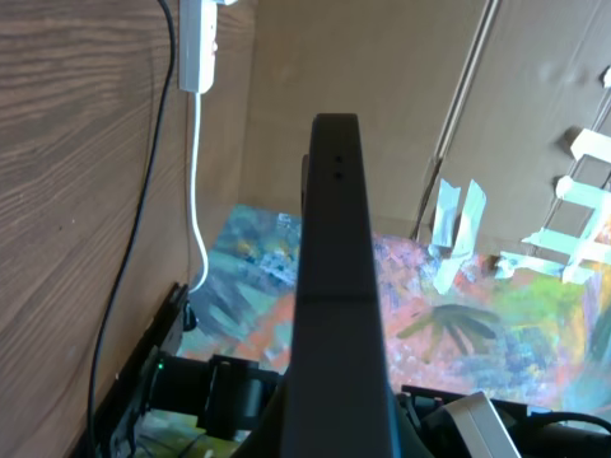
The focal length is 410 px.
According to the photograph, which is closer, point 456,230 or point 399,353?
point 456,230

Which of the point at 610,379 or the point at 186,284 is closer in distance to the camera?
the point at 186,284

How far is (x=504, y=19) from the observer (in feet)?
2.550

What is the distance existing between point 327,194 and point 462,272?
1.055 meters

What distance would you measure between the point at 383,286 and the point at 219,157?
0.589 metres

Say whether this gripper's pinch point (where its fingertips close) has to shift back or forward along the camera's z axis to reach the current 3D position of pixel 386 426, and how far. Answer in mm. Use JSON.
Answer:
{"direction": "back", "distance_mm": 36}

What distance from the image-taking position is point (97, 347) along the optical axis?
409 mm

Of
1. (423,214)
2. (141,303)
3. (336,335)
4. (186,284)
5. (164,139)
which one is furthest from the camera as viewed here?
(423,214)

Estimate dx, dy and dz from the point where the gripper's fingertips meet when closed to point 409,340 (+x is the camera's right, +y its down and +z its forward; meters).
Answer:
(0.297, 0.292, 1.092)

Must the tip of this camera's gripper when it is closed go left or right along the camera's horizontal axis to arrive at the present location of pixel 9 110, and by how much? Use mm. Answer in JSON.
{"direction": "left", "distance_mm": 173}

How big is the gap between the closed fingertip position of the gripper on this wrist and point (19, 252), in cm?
26.3

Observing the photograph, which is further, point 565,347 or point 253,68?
point 565,347

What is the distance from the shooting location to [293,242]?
105.3cm

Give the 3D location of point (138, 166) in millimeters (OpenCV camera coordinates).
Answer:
(-164, -62, 423)

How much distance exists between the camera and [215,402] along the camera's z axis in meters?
0.465

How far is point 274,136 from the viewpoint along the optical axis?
92.5cm

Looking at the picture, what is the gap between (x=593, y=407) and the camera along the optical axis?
127.4 centimetres

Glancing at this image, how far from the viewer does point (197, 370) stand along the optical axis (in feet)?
1.597

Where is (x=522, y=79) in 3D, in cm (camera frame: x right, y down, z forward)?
(45.4, -31.3, 82.6)

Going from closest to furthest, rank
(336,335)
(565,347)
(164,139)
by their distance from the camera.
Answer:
(336,335), (164,139), (565,347)

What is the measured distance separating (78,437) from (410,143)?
78.1 cm

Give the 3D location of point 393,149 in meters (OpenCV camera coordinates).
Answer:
(0.201, -0.180, 0.923)

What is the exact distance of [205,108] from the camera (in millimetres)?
604

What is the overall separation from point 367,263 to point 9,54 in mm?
253

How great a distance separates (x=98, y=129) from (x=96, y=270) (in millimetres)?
125

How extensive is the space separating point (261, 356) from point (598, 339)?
39.33 inches

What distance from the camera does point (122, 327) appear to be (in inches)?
18.27
